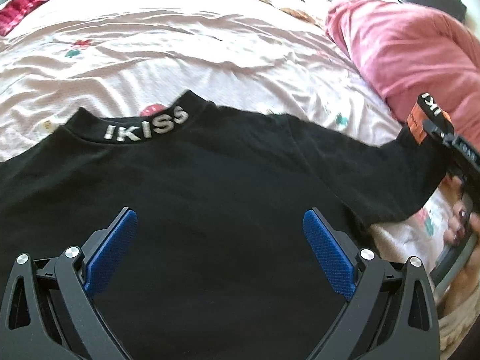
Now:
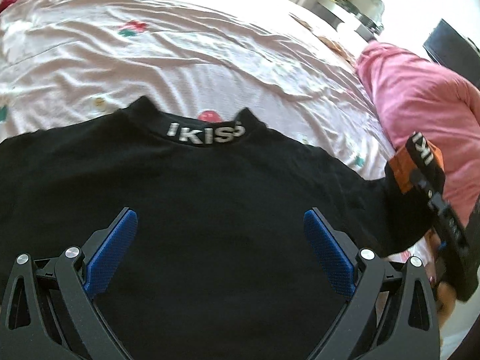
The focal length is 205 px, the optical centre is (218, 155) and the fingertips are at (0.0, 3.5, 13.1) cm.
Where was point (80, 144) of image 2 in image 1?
[30, 166]
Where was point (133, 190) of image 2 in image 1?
[80, 199]
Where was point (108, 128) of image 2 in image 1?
[50, 146]
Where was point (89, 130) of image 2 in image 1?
[37, 152]
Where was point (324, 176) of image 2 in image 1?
[296, 144]
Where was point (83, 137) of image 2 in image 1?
[32, 160]
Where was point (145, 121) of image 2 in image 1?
[82, 131]
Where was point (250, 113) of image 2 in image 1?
[194, 95]
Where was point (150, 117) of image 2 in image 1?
[87, 126]
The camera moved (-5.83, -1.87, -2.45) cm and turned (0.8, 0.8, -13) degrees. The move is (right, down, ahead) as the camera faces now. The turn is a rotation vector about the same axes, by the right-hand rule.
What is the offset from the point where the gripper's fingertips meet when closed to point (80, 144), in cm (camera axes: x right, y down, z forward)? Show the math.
Match in image 1: (30, 166)
Lens distortion: too large to triangulate
Depth ≈ 16.3 cm
Right of the camera ≈ -13.1 cm
Down from the camera ≈ -1.1 cm
Offset = (right, down, depth) - fingertips = (-13.1, -1.1, 16.3) - (0.0, 3.5, 13.1) = (-13.1, -4.6, 3.2) cm
Is that point where the fingertips would close? no
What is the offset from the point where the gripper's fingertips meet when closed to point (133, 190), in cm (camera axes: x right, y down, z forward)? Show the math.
Match in image 1: (80, 199)
Lens distortion: too large to triangulate
Depth ≈ 16.8 cm
Right of the camera ≈ -7.5 cm
Down from the camera ≈ 3.1 cm
Offset = (right, down, depth) - fingertips = (-7.5, 3.1, 16.8) - (0.0, 3.5, 13.1) = (-7.5, -0.4, 3.7) cm
Is that point where the fingertips would close? no
